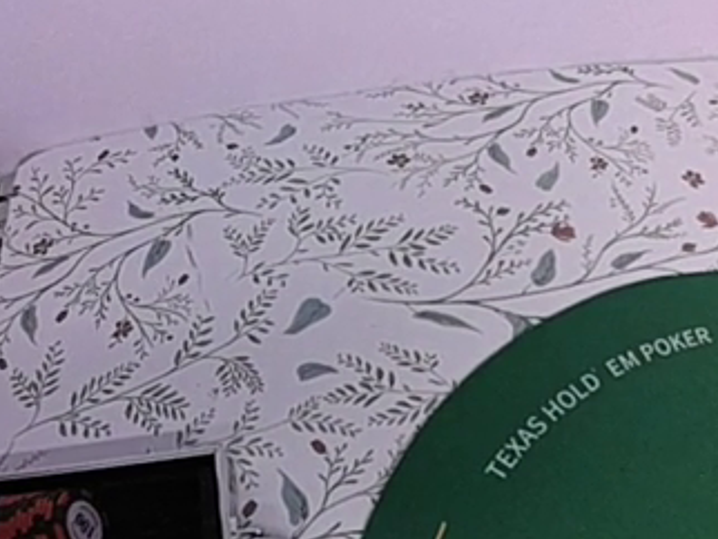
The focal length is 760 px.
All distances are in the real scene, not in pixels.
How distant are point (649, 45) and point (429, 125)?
0.207 m

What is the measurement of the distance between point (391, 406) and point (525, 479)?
8.4cm

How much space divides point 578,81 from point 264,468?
0.392 meters

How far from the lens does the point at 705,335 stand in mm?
423

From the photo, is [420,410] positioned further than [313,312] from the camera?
No

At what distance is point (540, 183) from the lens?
512 millimetres

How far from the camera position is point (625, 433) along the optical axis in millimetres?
389

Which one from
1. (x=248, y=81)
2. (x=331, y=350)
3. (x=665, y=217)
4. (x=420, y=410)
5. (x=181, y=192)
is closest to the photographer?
(x=420, y=410)

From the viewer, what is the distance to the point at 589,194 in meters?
0.503

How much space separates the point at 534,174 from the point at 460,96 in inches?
3.87

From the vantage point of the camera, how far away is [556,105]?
22.18 inches

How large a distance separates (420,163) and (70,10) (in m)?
0.272

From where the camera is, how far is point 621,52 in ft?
1.928

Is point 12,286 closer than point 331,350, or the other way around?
point 331,350

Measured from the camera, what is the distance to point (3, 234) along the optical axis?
1.714 feet

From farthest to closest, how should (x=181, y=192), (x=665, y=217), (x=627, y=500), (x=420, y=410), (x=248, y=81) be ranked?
(x=248, y=81) → (x=181, y=192) → (x=665, y=217) → (x=420, y=410) → (x=627, y=500)

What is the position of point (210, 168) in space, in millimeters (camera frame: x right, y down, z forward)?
(-108, -74, 543)

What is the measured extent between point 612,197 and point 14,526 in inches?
16.54

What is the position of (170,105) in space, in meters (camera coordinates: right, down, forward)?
(-0.146, -0.127, 0.570)

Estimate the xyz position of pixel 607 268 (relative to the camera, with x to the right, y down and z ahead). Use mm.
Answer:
(156, -2, 462)

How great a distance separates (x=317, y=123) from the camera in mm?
566

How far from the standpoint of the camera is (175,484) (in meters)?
0.362

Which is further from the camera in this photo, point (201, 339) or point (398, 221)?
point (398, 221)
